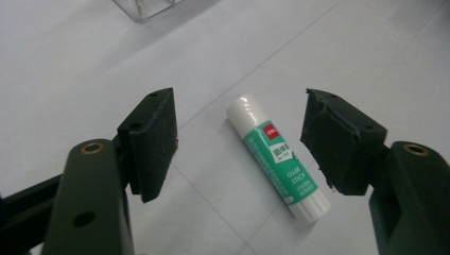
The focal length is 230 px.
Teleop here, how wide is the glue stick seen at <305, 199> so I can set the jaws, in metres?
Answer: 0.023 m, roughly.
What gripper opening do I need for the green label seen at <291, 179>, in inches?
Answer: Around 0.9 in across.
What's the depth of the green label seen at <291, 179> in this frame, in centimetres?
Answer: The camera is 15.1 cm from the green label seen at <291, 179>.
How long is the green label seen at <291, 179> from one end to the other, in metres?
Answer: I'd say 0.056 m.
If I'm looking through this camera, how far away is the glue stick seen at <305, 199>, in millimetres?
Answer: 149 mm or so.
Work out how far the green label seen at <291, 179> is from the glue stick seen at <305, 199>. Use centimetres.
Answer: I get 1.5 cm.
